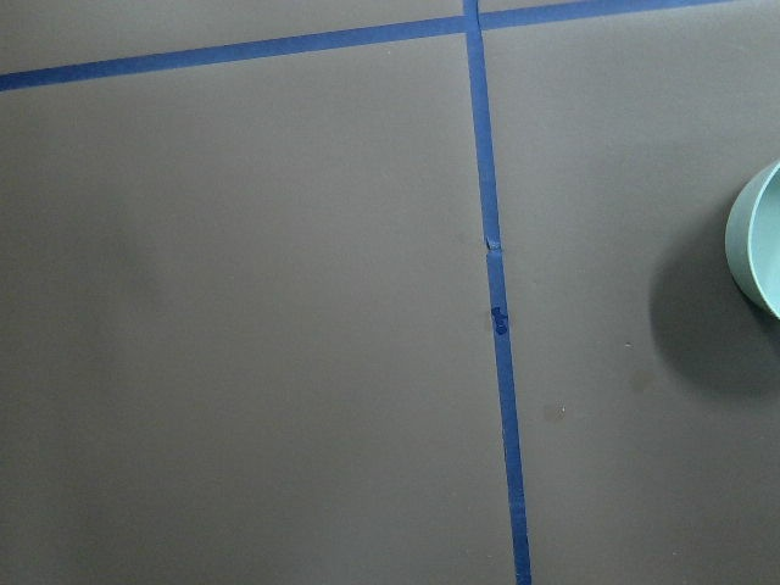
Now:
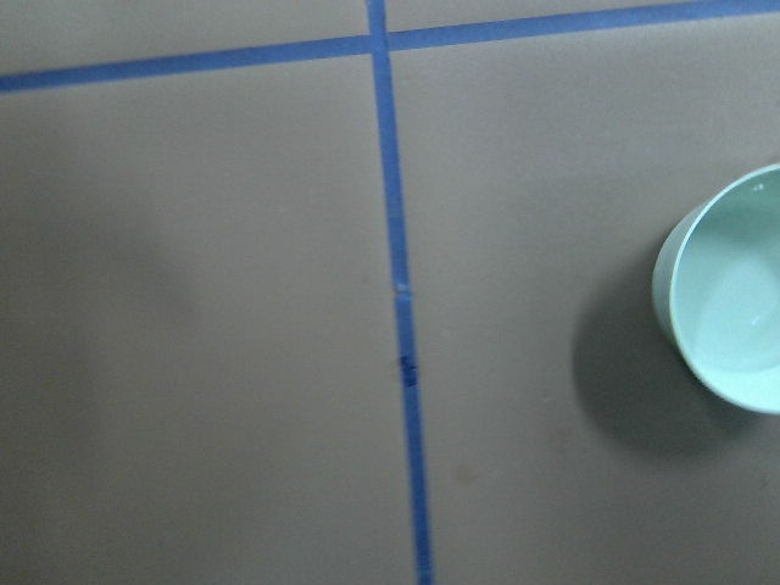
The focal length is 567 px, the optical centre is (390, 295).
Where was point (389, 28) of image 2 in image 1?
[481, 9]
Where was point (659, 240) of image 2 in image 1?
[730, 198]
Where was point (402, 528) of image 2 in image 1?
[495, 465]
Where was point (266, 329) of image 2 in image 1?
[371, 284]
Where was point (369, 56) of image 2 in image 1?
[464, 35]
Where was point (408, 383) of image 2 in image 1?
[500, 332]
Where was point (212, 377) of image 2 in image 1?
[323, 328]
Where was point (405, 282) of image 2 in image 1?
[496, 239]
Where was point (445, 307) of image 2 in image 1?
[533, 262]
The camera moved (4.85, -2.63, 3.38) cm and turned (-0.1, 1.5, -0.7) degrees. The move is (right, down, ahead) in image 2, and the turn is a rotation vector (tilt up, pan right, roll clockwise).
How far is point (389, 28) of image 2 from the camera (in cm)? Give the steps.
In image 1: (481, 9)
Lens distortion: small
Without the rotation = (481, 9) rotated by (0.1, -1.5, 0.7) degrees = (469, 10)
Disparity in x = 469 − 389 = 80 px
Pixels from centre = 469 − 390 = 79 px
Depth = (focal length × move right − pixels from centre × move ahead) / disparity = (567 × 4.85 − 79 × 3.38) / 80 = (2749.95 − 267.02) / 80 = 2482.93 / 80 = 31.0 cm
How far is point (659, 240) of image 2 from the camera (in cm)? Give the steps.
In image 1: (730, 198)
Lens distortion: small
Without the rotation = (730, 198) rotated by (0.1, -1.5, 0.7) degrees = (711, 202)
Disparity in x = 711 − 659 = 52 px
Pixels from centre = 711 − 390 = 321 px
Depth = (focal length × move right − pixels from centre × move ahead) / disparity = (567 × 4.85 − 321 × 3.38) / 52 = (2749.95 − 1084.98) / 52 = 1664.97 / 52 = 32.0 cm
